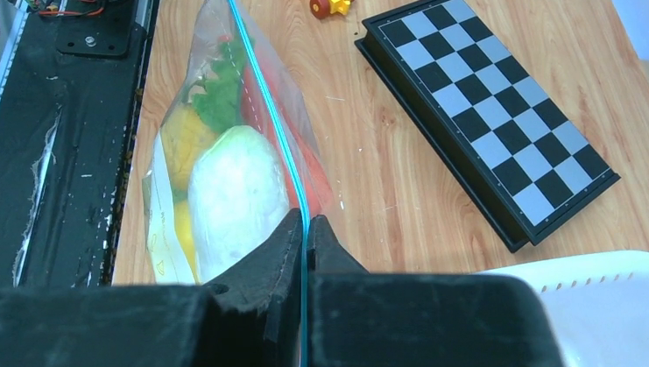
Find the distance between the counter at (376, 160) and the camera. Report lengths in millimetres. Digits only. 422
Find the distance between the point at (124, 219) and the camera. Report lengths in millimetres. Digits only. 348
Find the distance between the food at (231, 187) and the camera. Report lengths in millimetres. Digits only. 187
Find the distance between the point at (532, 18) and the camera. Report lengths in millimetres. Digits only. 567
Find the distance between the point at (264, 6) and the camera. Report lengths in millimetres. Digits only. 476
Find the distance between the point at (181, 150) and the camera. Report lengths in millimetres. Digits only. 217
